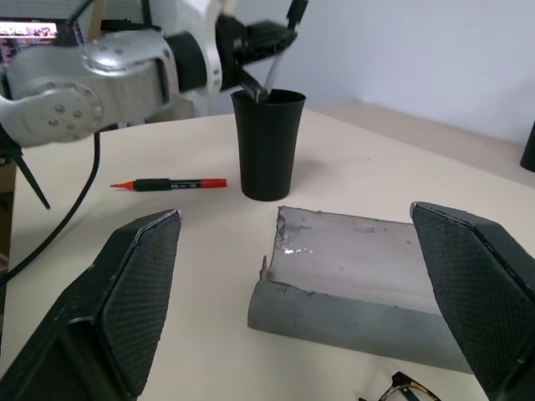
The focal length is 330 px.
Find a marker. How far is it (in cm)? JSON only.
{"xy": [155, 184], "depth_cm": 39.7}
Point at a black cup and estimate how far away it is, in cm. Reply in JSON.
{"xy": [264, 171], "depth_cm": 36.5}
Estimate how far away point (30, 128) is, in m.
0.229
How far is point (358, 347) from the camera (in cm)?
21.2
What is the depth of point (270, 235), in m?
0.327
